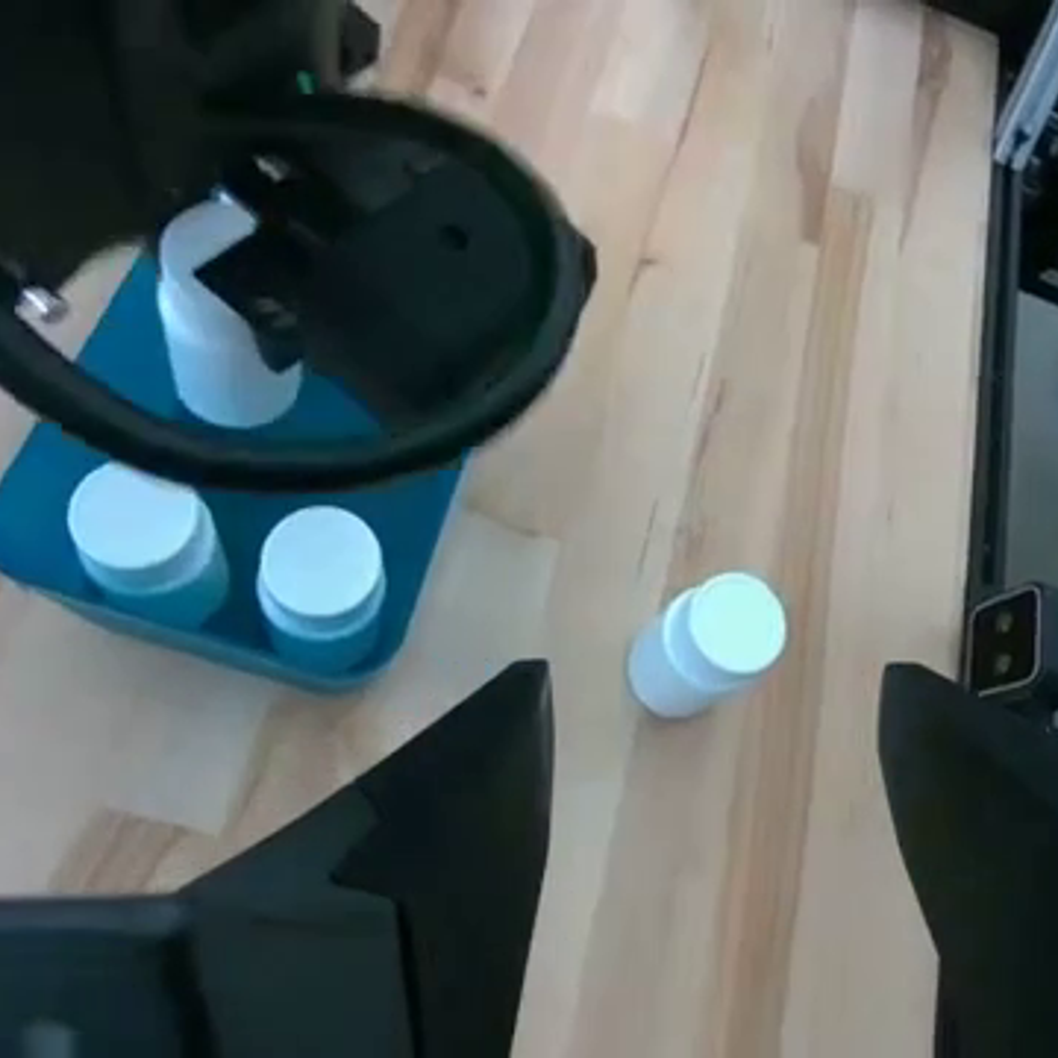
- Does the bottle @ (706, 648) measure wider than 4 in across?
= nope
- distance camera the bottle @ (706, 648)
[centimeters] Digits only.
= 32.0
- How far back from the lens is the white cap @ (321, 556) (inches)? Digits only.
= 11.3
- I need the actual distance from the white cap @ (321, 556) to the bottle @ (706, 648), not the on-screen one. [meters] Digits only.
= 0.127
